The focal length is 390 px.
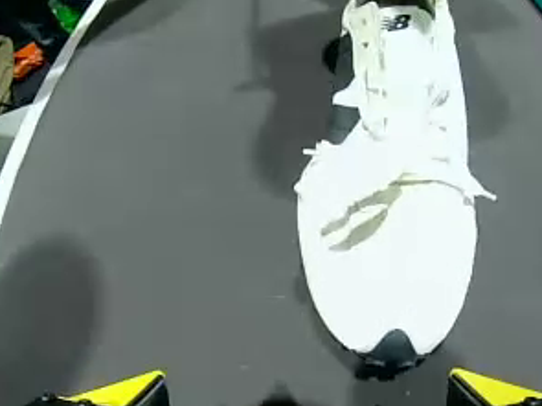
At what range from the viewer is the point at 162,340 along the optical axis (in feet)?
0.782

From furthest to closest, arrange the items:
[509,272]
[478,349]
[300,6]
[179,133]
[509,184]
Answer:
[300,6] > [179,133] > [509,184] > [509,272] > [478,349]

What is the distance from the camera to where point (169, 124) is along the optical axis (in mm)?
340

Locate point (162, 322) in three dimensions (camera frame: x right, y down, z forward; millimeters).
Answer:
(-74, 78, 245)

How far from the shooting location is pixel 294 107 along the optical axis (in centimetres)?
32.4

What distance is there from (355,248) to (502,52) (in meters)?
0.311

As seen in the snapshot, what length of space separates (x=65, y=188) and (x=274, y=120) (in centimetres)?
20.1

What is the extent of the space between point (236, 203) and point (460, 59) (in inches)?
10.12

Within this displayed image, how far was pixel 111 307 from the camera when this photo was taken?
0.843 feet

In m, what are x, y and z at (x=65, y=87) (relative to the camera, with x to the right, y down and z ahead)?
(-0.255, -0.146, 0.419)

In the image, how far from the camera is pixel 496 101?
0.979ft

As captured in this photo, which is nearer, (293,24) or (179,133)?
(179,133)

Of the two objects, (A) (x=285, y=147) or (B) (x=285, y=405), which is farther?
(A) (x=285, y=147)

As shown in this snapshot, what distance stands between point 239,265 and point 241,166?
82mm

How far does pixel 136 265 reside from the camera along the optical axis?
270mm

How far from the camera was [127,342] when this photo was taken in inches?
9.49

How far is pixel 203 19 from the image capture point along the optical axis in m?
0.430

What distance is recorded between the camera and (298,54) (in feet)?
1.189

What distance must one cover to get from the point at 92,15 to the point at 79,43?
3.25 inches

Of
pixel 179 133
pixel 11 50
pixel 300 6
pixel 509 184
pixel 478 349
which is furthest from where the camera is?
pixel 11 50

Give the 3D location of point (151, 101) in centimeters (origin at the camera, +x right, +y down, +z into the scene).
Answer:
(-11.8, -10.0, 36.2)

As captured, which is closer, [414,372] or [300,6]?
[414,372]

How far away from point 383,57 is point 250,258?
15.2cm
